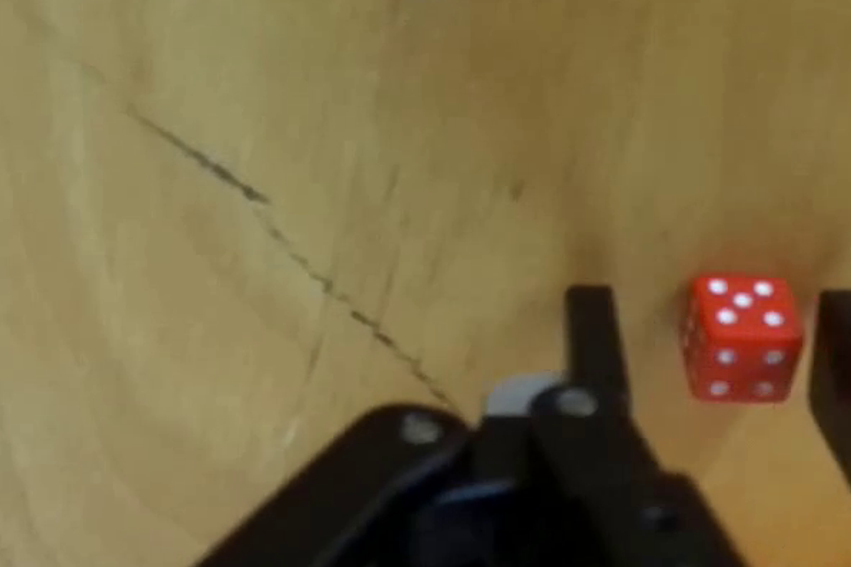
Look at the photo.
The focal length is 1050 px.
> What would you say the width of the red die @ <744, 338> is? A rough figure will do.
Approximately 2 centimetres.
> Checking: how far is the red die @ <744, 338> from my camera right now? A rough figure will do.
16 centimetres.
